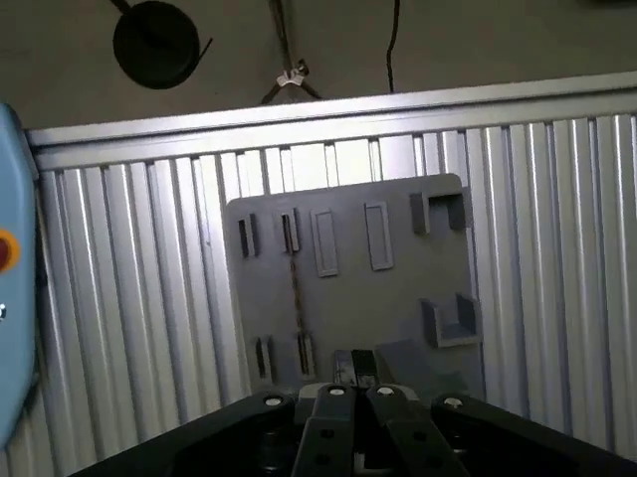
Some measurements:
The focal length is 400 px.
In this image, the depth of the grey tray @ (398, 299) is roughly 35 cm.
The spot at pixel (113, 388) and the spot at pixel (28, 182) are 19 cm apart.
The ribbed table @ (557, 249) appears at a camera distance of 36 cm.
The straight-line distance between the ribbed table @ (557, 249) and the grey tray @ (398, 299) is 16 cm.
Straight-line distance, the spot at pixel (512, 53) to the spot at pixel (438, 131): 103 cm.
